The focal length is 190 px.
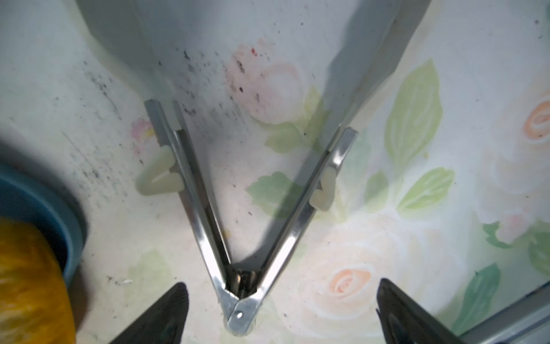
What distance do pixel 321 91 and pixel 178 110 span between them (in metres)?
0.079

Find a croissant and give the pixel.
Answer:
[26, 283]

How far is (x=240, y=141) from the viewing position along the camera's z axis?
113 mm

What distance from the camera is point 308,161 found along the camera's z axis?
0.384 feet

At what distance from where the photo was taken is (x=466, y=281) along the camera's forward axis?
146 mm

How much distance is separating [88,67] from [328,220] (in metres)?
0.155

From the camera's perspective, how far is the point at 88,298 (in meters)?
0.139

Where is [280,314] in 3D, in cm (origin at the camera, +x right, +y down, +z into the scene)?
(0.0, 9.7, 15.0)

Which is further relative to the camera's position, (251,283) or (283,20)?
(251,283)

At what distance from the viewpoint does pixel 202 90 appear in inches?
4.12

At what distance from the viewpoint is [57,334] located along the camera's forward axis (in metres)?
0.110

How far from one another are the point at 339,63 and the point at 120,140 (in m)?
0.129

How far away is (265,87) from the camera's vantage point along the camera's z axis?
0.105 meters

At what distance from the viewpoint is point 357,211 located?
0.418 feet

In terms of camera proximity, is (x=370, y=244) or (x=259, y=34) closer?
(x=259, y=34)

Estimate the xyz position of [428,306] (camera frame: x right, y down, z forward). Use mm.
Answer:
(117, 92, 152)

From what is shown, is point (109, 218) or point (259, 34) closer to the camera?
point (259, 34)
